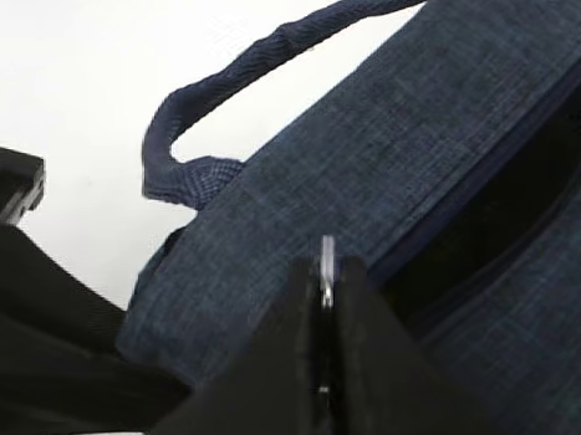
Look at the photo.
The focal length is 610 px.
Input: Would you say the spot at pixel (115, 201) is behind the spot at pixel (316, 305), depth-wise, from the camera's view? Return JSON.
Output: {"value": true}
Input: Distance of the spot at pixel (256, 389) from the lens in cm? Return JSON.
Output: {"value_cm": 7.7}
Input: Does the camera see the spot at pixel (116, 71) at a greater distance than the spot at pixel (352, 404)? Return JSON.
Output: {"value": true}
